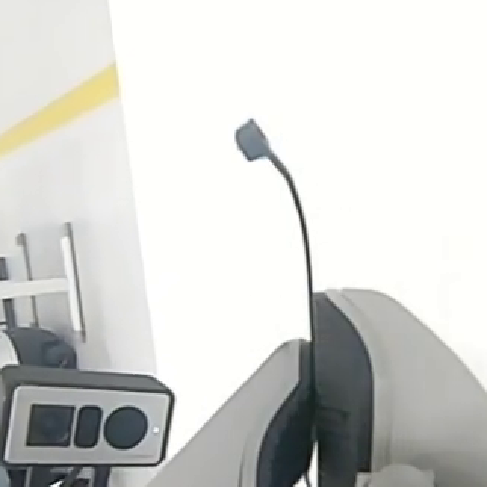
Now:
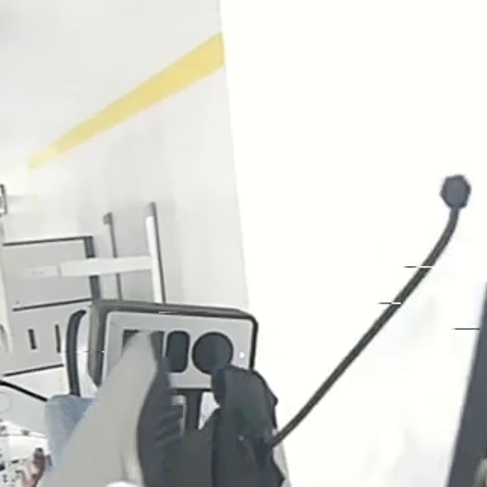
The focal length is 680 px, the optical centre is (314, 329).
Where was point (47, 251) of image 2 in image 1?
out of view
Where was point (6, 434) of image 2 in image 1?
out of view
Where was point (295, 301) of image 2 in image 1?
[195, 340]
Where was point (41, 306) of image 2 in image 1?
out of view
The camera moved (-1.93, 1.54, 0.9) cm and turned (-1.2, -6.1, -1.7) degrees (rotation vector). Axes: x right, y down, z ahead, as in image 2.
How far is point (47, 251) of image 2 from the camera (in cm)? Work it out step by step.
Match in image 1: out of view, so can't triangulate
Estimated depth ≈ 349.7 cm
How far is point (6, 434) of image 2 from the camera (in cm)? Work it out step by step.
Match in image 1: out of view, so can't triangulate
Estimated depth ≈ 316.3 cm
